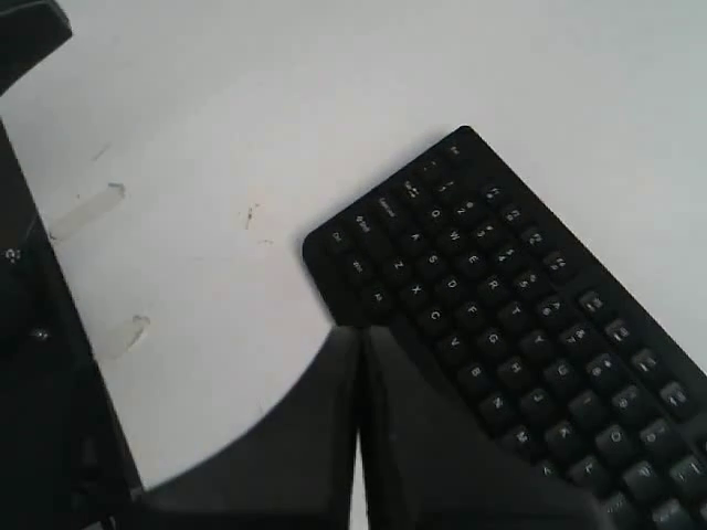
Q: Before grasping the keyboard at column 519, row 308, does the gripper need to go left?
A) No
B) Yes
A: A
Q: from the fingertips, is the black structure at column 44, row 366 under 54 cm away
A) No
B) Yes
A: B
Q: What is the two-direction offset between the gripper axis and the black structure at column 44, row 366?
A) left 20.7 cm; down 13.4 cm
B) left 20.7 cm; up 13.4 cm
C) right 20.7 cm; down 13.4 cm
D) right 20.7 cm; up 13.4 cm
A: A
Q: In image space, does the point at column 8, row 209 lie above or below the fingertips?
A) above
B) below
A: A
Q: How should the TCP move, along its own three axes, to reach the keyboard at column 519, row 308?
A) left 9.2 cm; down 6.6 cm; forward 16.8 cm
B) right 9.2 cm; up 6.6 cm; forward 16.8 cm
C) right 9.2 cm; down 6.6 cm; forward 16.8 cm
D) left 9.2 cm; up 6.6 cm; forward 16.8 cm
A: C
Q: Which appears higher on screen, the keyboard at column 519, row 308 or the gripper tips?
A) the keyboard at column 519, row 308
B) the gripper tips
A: A
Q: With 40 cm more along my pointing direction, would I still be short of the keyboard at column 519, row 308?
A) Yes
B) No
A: B
